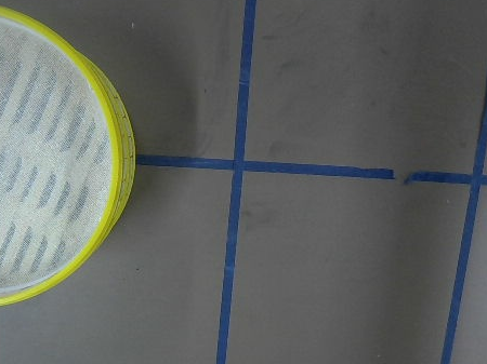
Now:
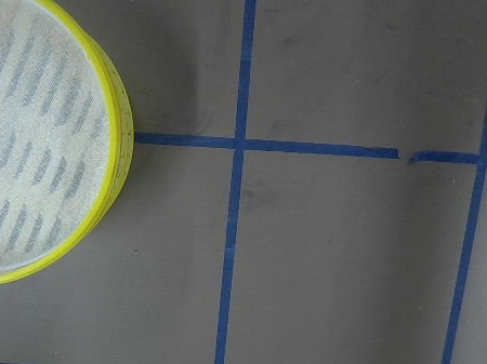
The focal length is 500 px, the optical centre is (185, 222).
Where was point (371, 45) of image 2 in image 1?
[366, 70]
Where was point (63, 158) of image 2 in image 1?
[67, 182]
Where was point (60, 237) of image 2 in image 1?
[64, 258]
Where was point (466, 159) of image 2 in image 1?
[460, 179]
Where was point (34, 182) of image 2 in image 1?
[39, 205]
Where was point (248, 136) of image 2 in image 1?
[247, 158]
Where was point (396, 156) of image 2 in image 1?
[391, 176]
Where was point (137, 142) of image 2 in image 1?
[139, 164]
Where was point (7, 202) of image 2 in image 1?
[13, 225]
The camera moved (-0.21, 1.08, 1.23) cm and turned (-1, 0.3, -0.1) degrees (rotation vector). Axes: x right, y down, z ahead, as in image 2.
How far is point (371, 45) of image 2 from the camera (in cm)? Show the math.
Match in image 1: (366, 70)
Lens distortion: small
With the camera's turn undone = (366, 70) rotated by (1, -0.3, 0.1) degrees = (364, 61)
Shift in y = 61 − 45 = 16 px
Pixels from centre = 61 − 222 = -161 px
Depth = (focal length × move down − pixels from centre × move ahead) / shift = (500 × 1.08 − (-161) × 1.23) / 16 = (540 − (-198.03)) / 16 = 738.03 / 16 = 46.1 cm
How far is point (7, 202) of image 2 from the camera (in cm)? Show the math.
Match in image 1: (13, 225)
Lens distortion: small
With the camera's turn undone = (13, 225) rotated by (1, -0.3, 0.1) degrees = (10, 216)
Shift in y = 216 − 202 = 14 px
Pixels from centre = 216 − 222 = -6 px
Depth = (focal length × move down − pixels from centre × move ahead) / shift = (500 × 1.08 − (-6) × 1.23) / 14 = (540 − (-7.38)) / 14 = 547.38 / 14 = 39.1 cm
